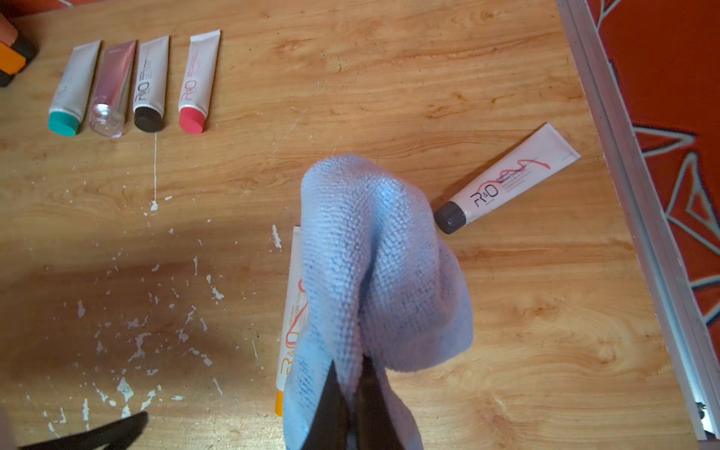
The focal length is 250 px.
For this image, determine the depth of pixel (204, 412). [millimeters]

261

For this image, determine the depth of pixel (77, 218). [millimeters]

332

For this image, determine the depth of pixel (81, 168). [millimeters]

351

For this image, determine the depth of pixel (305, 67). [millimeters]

352

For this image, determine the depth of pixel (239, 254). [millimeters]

297

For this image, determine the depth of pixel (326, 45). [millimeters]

358

